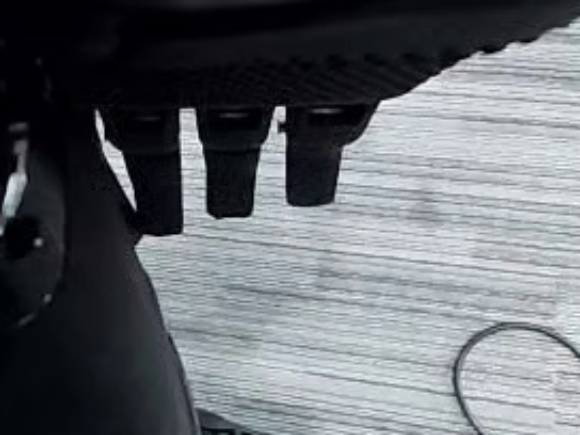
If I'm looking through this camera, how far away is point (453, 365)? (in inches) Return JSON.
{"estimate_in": 21.5}
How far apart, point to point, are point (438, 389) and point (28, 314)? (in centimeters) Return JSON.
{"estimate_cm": 50.8}
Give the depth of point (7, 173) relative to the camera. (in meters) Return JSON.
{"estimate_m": 0.060}
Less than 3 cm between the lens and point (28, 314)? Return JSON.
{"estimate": false}
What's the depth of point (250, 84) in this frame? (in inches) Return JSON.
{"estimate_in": 2.7}
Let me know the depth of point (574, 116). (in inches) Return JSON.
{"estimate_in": 24.4}
